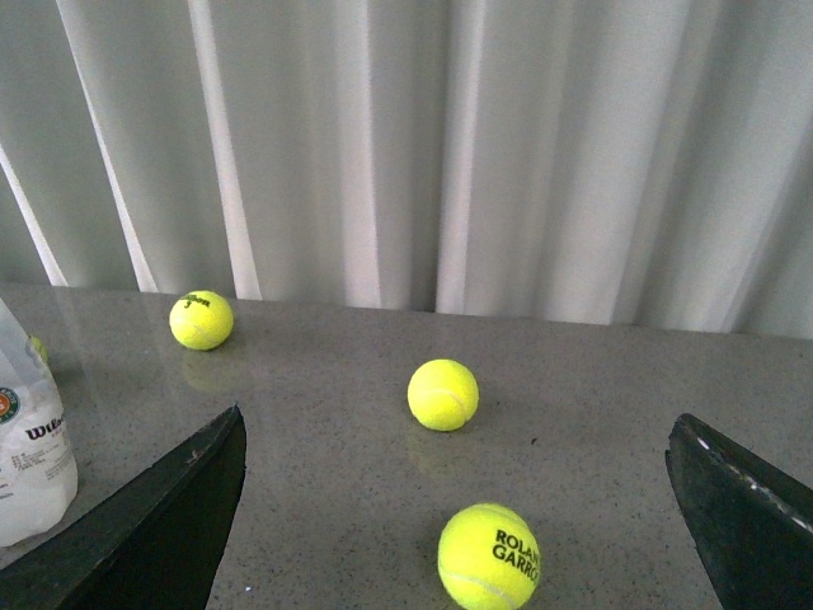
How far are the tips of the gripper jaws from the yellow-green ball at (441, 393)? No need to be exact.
36 centimetres

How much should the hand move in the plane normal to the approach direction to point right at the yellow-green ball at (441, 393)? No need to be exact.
right by 2 centimetres; down by 22 centimetres

